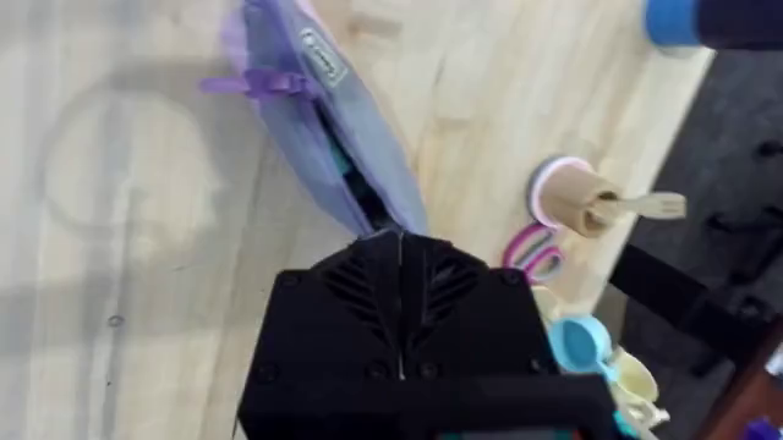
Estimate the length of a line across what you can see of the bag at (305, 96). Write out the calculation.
Physical size ≈ 19.9 cm
Edge pixels: (239, 29), (425, 217)
Size in pixels = √((425 − 239)² + (217 − 29)²) = 264 px
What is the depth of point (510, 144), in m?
0.457
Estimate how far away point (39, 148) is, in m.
0.324
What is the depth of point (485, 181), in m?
0.462
